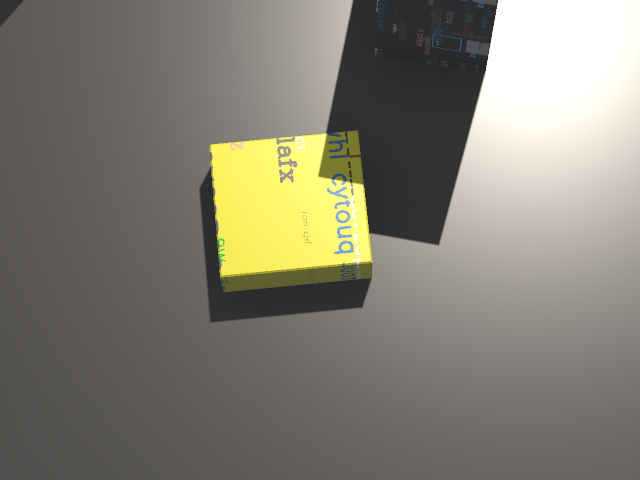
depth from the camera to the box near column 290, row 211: 94.6 cm
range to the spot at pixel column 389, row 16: 95.1 cm
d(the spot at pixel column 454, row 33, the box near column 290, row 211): 12.3 cm
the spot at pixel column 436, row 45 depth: 97.4 cm
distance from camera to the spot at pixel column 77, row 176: 98.3 cm
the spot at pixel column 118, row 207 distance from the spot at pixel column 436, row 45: 18.5 cm
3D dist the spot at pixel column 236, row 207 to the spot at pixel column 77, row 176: 9.3 cm
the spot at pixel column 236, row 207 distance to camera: 94.7 cm
